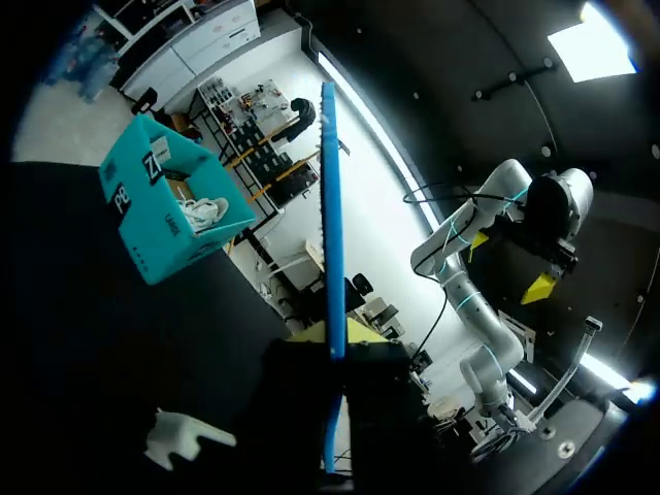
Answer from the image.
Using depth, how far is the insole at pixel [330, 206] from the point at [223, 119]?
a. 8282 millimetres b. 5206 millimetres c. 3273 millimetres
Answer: c. 3273 millimetres
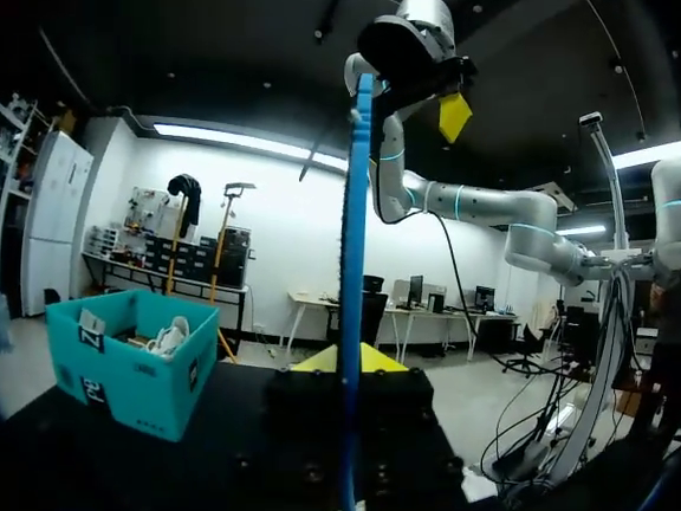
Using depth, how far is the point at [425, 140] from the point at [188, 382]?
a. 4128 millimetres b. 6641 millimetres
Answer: a. 4128 millimetres
